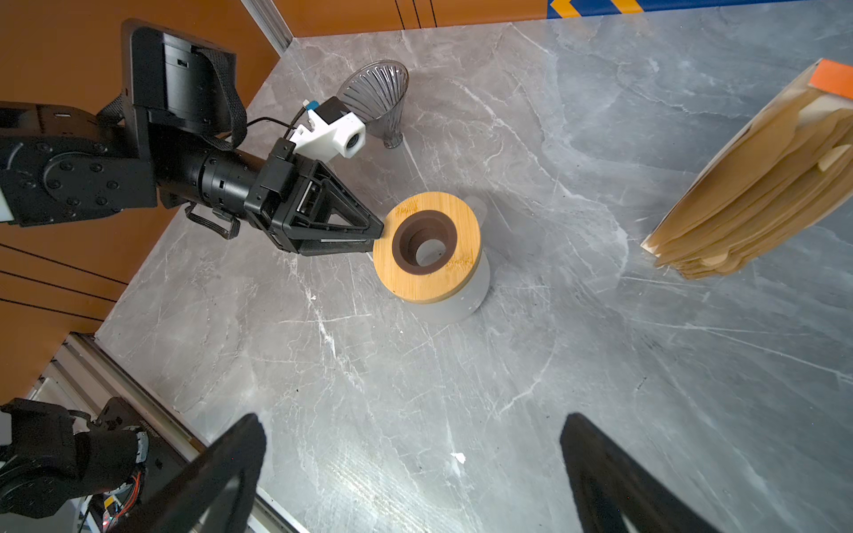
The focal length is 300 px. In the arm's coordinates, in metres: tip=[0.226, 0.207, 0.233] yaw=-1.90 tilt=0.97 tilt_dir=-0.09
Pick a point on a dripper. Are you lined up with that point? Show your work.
Dripper: pixel (376, 90)
Where the gripper would land, going straight down: (490, 419)
Gap right in the picture: about -0.111 m
Gap up in the picture: about 0.401 m
Picture right, in the arm's axes = (cos(yaw), sin(yaw)) = (cos(-1.90), sin(-1.90)) = (-0.323, -0.946)
Picture up, in the arm's axes = (-sin(yaw), cos(yaw)) = (0.946, -0.323)
Move = gap right * picture right + gap up * picture up = -0.111 * (-0.323, -0.946) + 0.401 * (0.946, -0.323) = (0.415, -0.025) m
Goal = tip + move = (0.226, 0.207) + (0.415, -0.025) = (0.641, 0.182) m
Length of the move = sqrt(0.415^2 + (-0.025)^2) = 0.416 m
Lined up (within 0.02 m)? 0.416 >= 0.02, so no
